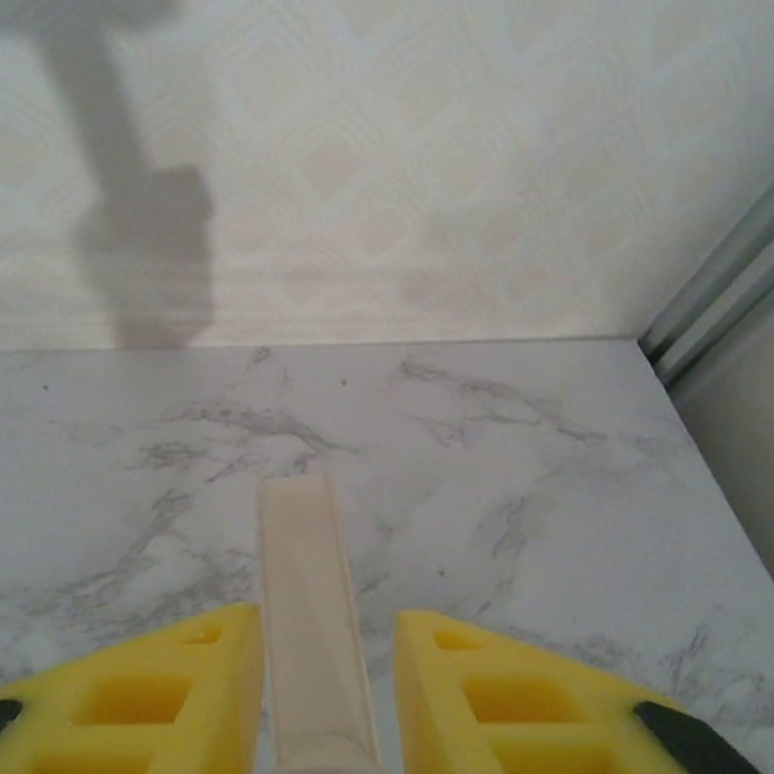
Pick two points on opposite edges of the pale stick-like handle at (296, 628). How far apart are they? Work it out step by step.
Actual size ≈ 1.3 cm
Endpoints: (264, 631), (357, 623)
Size in the image = sqrt((357 - 264)^2 + (631 - 623)^2) = 93 px
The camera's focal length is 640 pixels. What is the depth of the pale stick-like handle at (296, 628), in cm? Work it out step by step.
Depth = focal length * actual size / size in the image = 640 * 1.3 / 93 = 8.9 cm
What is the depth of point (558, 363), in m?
0.397
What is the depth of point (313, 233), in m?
0.299
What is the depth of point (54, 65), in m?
0.214
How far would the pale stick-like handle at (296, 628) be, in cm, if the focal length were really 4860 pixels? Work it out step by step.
Depth = focal length * actual size / size in the image = 4860 * 1.3 / 93 = 67.9 cm
